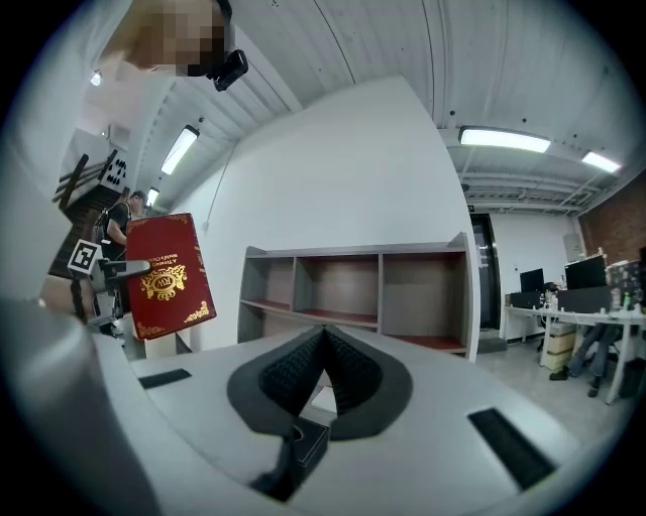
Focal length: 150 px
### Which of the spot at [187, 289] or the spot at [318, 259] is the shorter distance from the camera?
spot at [187, 289]

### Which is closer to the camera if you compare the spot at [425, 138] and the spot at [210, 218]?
spot at [425, 138]

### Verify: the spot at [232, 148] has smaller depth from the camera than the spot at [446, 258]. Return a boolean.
False

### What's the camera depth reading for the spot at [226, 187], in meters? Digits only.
1.300

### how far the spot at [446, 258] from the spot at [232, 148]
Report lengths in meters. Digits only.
2.437

